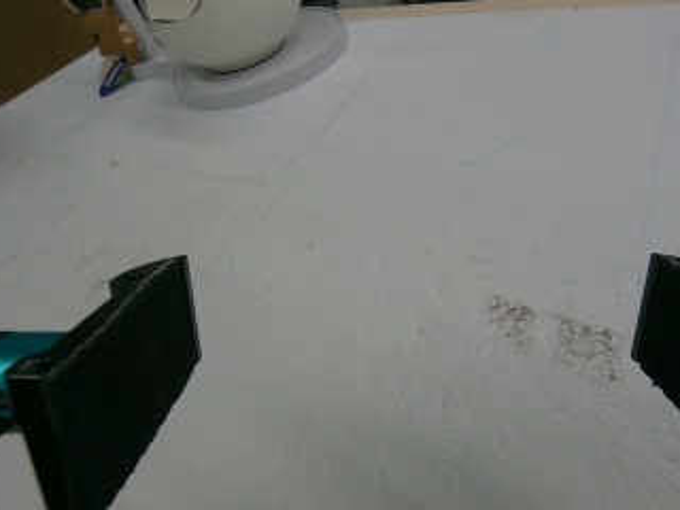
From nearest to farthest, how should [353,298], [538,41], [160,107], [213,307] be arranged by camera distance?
[353,298], [213,307], [538,41], [160,107]

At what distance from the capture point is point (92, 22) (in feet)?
1.490

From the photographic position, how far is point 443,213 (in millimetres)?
231

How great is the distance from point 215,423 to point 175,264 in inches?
4.75

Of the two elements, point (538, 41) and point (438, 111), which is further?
point (538, 41)

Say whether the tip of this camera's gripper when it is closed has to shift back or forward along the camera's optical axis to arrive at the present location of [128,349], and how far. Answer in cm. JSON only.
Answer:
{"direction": "back", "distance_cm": 4.0}

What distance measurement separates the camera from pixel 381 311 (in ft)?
0.660

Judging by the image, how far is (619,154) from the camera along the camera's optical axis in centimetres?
22.5

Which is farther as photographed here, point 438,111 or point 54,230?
point 54,230

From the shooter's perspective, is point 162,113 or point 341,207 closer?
point 341,207

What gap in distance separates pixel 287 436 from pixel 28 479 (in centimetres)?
11.3

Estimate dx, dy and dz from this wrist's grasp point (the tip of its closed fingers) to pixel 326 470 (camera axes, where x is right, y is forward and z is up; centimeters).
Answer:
(-2.0, 4.9, -6.9)

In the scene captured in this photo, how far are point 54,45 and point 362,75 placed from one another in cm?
181.8

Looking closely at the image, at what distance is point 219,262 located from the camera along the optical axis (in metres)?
0.255

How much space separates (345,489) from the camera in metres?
0.155

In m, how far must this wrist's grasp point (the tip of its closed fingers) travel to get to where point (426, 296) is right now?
0.091

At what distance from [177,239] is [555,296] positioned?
0.211 meters

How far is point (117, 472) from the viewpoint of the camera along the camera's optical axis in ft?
0.221

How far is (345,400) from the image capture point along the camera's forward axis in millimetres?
177

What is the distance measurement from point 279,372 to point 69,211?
23.8 centimetres

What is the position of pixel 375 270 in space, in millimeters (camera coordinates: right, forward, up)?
(17, 218, -8)

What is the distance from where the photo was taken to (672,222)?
0.188m

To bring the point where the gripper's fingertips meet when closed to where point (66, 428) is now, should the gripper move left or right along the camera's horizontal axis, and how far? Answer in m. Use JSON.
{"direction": "left", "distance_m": 0.049}

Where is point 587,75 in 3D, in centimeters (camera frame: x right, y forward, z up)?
(15.5, 27.9, 11.2)

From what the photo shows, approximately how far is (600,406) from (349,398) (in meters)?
0.088

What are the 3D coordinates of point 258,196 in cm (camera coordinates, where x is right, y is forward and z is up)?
(-5.0, 28.8, 3.6)

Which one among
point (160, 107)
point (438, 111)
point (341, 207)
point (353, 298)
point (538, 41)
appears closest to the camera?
point (353, 298)
